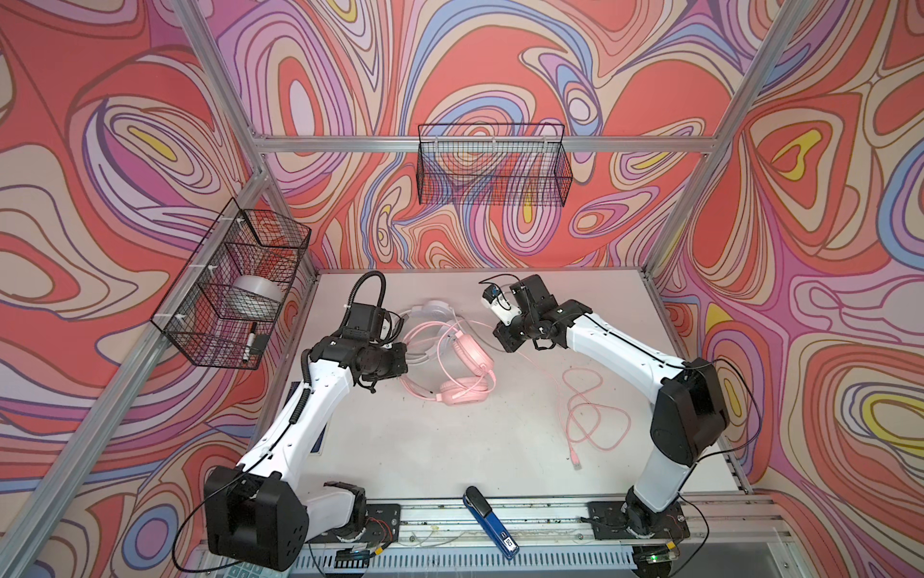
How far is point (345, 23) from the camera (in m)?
0.760
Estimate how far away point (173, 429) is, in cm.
67.3
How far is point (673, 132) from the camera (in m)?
0.938
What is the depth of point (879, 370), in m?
0.571
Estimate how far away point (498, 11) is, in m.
0.754
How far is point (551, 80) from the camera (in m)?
0.849
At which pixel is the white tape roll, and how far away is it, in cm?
(248, 295), 70.9 cm
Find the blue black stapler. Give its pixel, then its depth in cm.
(502, 537), 69.3 cm
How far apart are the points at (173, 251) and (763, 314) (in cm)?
124.4
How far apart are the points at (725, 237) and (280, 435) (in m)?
1.066
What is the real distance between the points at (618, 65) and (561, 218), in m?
0.424
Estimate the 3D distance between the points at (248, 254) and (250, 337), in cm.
18.5
